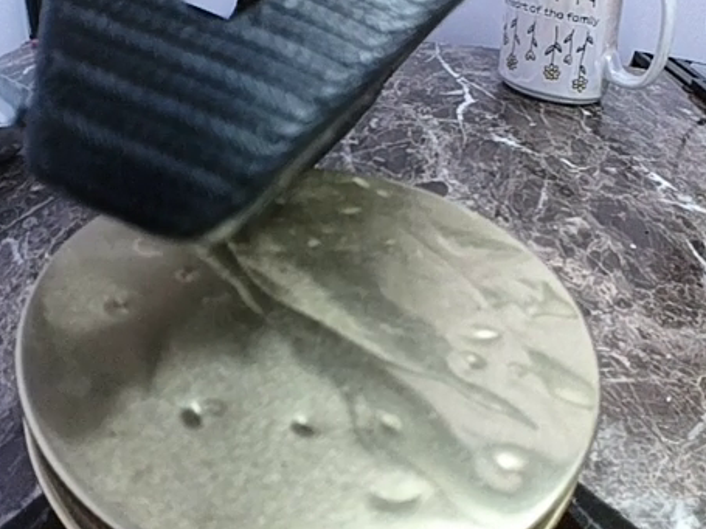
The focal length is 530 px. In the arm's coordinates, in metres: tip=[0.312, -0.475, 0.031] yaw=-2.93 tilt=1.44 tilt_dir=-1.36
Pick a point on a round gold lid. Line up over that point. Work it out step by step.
Round gold lid: pixel (351, 396)
Spot straight below the gripper: (311, 498)
Error right in the picture ~ 0.006 m
Error up in the picture ~ -0.011 m (measured in the arm's xy plane; from this camera angle, the point appears above the landing spot)
Picture right, in the arm's axes = (cos(yaw), sin(yaw)) = (cos(-2.93), sin(-2.93)) = (-0.978, -0.210)
Picture up, in the arm's axes = (-sin(yaw), cos(yaw)) = (0.210, -0.978)
Move = error right * picture right + error up * picture up = 0.006 * (-0.978, -0.210) + (-0.011) * (0.210, -0.978) = (-0.008, 0.009) m
Target = tip + move = (0.312, -0.475) + (-0.008, 0.009) = (0.304, -0.466) m
Length of the move = sqrt((-0.008)**2 + 0.009**2) = 0.012 m
Lined up to begin with (within 0.02 m)? 0.012 < 0.02, so yes
